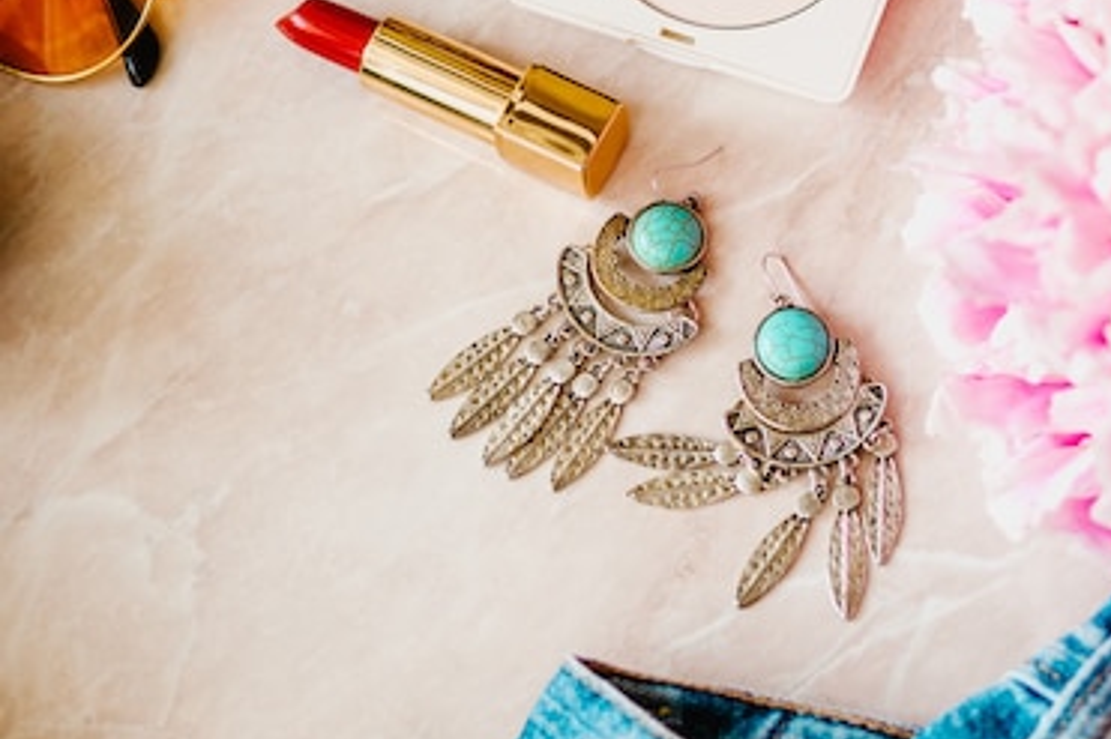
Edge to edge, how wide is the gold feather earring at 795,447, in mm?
50 millimeters

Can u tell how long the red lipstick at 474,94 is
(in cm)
7.0 centimeters

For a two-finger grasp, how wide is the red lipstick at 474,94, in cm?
1.6 centimeters

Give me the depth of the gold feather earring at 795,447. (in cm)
56.8 centimeters

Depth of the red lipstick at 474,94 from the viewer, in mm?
570 millimeters

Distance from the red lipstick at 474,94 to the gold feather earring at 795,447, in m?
0.092 meters

